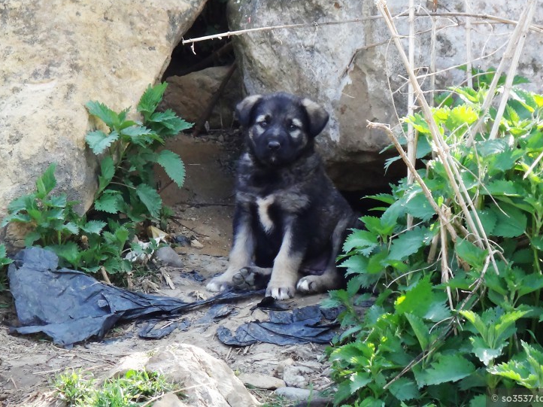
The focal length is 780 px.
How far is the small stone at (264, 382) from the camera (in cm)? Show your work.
Edge pixels: (240, 379), (285, 383)
Real size ~ 24.7 cm
Apparent size = sqrt((285 - 240)**2 + (383 - 379)**2) = 45 px
Depth = focal length * real size / apparent size = 780 * 24.7 / 45 = 428.1 cm
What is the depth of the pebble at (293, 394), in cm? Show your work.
Edge pixels: (274, 391), (318, 397)
Real size ~ 23.2 cm
Apparent size = sqrt((318 - 274)**2 + (397 - 391)**2) = 44 px
Depth = focal length * real size / apparent size = 780 * 23.2 / 44 = 411.3 cm
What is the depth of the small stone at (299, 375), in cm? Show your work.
Edge pixels: (282, 372), (313, 372)
Real size ~ 16.8 cm
Apparent size = 313 - 282 = 31 px
Depth = focal length * real size / apparent size = 780 * 16.8 / 31 = 422.7 cm
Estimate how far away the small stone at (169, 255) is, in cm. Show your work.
Edge pixels: (160, 246), (180, 267)
Real size ~ 22.9 cm
Apparent size = sqrt((180 - 160)**2 + (267 - 246)**2) = 29 px
Depth = focal length * real size / apparent size = 780 * 22.9 / 29 = 615.9 cm
